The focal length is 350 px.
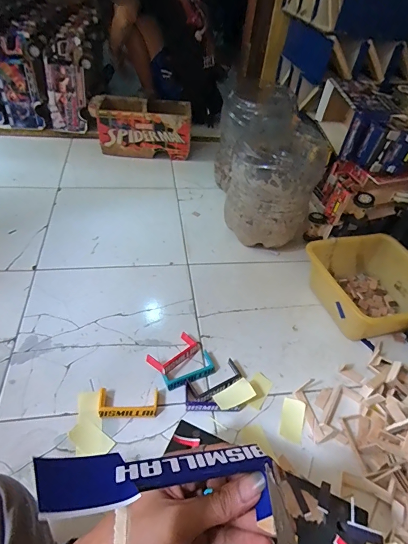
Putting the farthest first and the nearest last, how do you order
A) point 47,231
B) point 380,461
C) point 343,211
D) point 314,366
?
point 47,231 > point 343,211 > point 314,366 > point 380,461

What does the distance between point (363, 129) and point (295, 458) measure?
0.751 m

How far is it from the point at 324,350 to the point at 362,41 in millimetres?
885

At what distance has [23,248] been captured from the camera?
3.142 feet

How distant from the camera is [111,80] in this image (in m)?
1.679

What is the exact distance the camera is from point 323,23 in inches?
39.63

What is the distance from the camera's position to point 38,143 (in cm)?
132.3

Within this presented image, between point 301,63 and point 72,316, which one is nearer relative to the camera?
point 72,316

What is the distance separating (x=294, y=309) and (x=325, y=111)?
0.614 metres

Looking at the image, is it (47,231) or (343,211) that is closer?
(343,211)

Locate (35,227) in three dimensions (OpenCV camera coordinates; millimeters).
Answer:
(-491, -130, 1025)

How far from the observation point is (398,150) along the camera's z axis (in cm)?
83.8

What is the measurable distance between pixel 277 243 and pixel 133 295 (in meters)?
0.432

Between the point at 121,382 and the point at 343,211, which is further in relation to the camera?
the point at 343,211

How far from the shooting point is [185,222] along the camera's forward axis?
1101mm

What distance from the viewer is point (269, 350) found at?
78.5 centimetres

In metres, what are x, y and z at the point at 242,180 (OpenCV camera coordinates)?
(0.097, -0.233, 0.897)

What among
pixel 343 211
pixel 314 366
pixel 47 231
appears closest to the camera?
pixel 314 366

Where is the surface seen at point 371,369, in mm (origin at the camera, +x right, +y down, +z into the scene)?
(359, 209, 752)

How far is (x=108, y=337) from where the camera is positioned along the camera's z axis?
0.785 meters

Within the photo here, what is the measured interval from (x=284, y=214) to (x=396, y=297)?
35.8 centimetres

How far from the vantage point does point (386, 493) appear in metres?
0.564

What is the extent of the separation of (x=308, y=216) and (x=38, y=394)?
2.672ft
